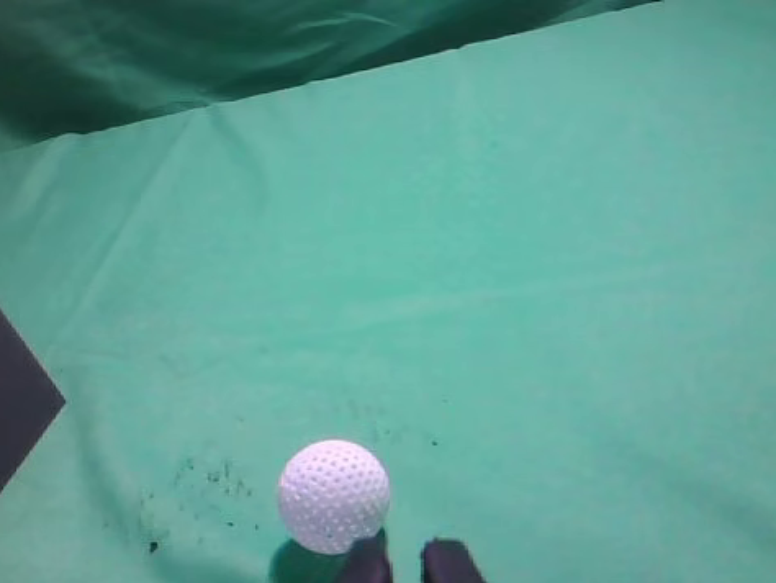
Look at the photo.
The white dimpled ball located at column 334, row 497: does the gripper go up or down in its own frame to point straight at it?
down
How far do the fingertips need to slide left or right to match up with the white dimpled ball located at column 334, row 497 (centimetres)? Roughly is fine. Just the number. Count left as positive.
+2
